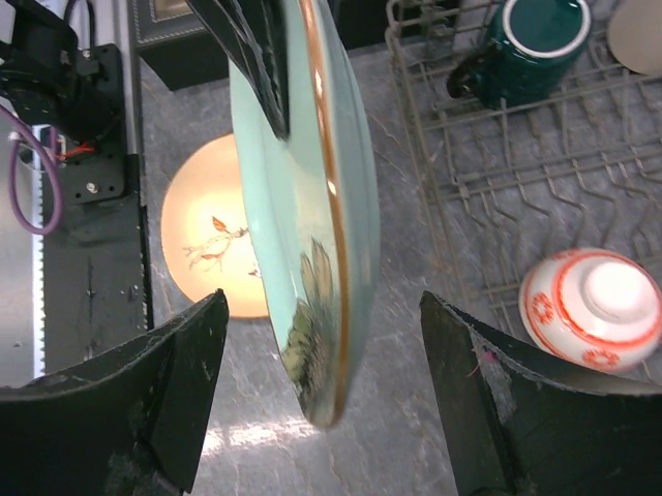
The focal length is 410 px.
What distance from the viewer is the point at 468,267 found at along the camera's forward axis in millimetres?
401

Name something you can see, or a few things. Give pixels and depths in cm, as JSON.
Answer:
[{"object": "glossy dark green mug", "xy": [533, 42], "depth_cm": 33.9}]

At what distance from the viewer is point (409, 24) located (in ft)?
1.297

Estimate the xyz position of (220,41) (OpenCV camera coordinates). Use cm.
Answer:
(-4.8, -9.2, 17.9)

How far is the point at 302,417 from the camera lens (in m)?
0.389

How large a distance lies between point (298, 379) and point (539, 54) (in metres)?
0.328

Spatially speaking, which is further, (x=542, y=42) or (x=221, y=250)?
(x=221, y=250)

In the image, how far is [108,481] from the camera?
0.071 metres

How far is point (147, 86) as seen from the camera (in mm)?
484

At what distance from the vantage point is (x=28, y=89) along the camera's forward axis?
347 mm

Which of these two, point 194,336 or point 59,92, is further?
point 59,92

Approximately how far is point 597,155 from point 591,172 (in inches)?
0.78

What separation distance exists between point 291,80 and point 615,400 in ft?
0.477

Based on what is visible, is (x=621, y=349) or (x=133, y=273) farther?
(x=133, y=273)

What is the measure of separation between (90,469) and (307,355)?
0.427 feet

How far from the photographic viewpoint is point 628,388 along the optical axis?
65 millimetres

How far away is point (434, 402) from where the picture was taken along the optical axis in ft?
1.245

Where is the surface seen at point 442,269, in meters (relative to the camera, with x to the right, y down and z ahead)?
(0.112, 0.020, 0.400)
